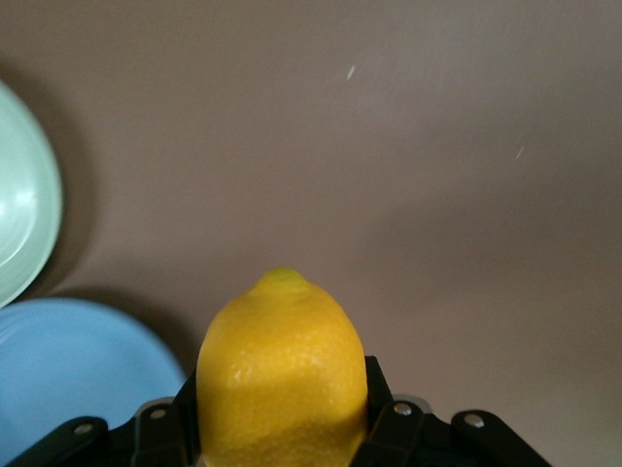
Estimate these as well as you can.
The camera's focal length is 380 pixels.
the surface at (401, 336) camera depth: 13 in
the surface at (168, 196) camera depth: 12 in
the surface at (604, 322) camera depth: 14 in
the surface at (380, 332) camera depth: 13 in
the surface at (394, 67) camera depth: 12 in
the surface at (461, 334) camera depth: 13 in
